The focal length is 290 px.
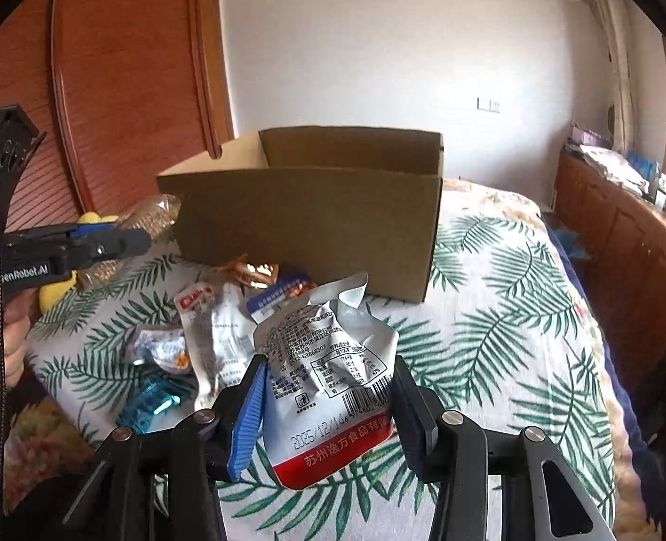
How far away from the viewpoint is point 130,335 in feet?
0.793

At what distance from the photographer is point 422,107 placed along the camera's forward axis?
5.493 ft

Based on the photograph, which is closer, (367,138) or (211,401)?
(211,401)

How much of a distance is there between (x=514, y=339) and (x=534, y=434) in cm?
18.8

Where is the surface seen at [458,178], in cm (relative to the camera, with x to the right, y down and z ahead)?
(90.9, -67.5, 188.8)

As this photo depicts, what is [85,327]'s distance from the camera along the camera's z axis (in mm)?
249

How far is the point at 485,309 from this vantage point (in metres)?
0.250

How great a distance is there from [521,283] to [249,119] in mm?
2342

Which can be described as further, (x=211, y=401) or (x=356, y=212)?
(x=356, y=212)

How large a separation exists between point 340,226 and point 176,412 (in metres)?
0.199

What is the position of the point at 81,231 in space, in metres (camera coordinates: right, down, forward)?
(-0.192, -0.034, 0.159)

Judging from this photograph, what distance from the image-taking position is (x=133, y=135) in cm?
78.0

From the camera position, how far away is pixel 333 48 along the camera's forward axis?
5.144ft

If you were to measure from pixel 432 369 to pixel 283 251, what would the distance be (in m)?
0.172

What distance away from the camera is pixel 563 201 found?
1.469 m

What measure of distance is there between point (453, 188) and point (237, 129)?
5.959 ft

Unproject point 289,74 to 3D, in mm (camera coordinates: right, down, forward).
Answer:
(-304, -1445, 1759)

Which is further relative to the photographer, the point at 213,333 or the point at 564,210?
the point at 564,210

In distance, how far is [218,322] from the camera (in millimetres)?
228

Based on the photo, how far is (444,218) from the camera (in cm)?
40.1

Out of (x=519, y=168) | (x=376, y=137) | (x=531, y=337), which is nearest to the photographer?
(x=531, y=337)

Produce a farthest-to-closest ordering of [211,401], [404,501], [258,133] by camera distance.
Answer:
[258,133], [211,401], [404,501]

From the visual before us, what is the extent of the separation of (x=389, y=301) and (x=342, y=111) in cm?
196.4
